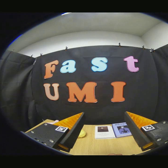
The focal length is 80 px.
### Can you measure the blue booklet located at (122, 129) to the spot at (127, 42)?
~209.7 centimetres

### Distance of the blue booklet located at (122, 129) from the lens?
~52.1 centimetres

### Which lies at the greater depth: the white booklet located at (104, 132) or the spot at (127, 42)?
the spot at (127, 42)

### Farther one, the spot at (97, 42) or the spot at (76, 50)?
the spot at (97, 42)

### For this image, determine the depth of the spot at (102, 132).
~61.7 centimetres

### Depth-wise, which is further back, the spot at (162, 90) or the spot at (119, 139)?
the spot at (162, 90)

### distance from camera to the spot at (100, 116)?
~84.5 centimetres

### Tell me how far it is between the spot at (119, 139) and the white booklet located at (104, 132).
~19.6 centimetres

